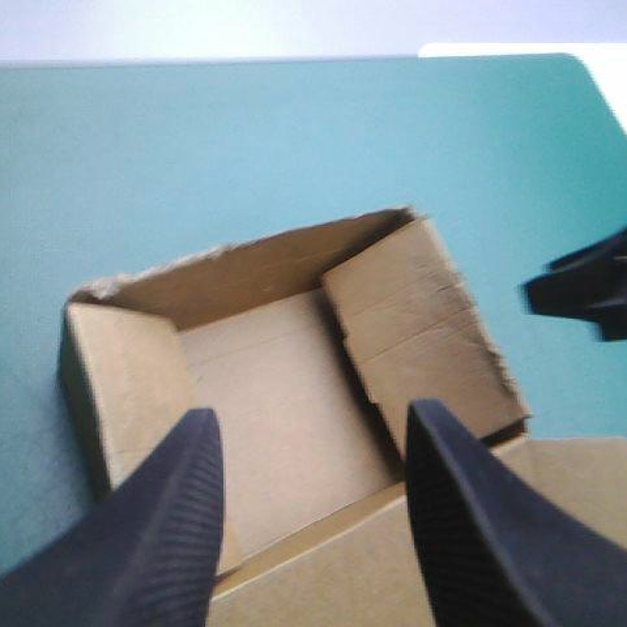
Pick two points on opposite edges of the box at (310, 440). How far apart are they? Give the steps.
Physical span ≈ 21.3 cm
Opposite edges: (249, 243), (355, 585)
Span in pixels = √((355 − 249)² + (585 − 243)²) = 358 px
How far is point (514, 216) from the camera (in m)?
0.72
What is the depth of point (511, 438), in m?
0.47
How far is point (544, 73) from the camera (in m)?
0.87
